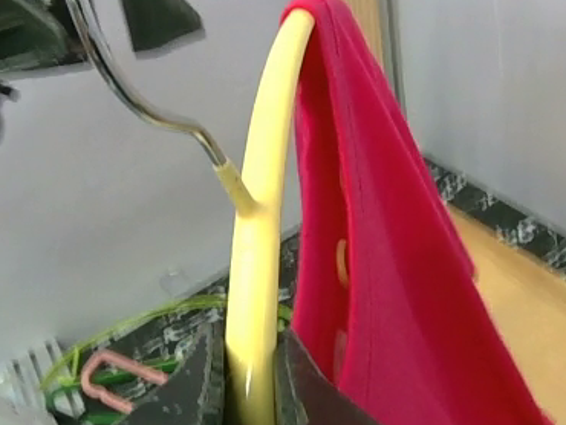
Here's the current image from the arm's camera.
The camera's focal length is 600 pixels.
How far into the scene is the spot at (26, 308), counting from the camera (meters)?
0.93 meters
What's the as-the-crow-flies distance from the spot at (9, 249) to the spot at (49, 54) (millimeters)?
629 millimeters
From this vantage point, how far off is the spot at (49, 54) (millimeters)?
317 millimeters
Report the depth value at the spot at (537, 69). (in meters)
0.82 meters
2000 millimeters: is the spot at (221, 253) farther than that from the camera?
No
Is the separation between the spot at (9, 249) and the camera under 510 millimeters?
No
